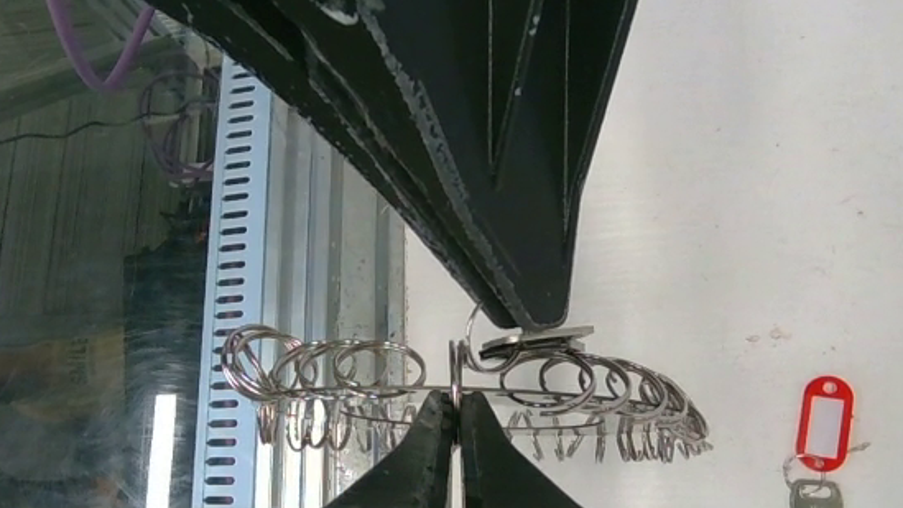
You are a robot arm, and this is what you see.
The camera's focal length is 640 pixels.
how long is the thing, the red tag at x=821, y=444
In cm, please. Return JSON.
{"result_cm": 4.9}
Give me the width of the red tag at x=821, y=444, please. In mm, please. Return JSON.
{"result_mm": 25}
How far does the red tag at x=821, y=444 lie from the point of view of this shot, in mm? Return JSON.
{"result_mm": 322}
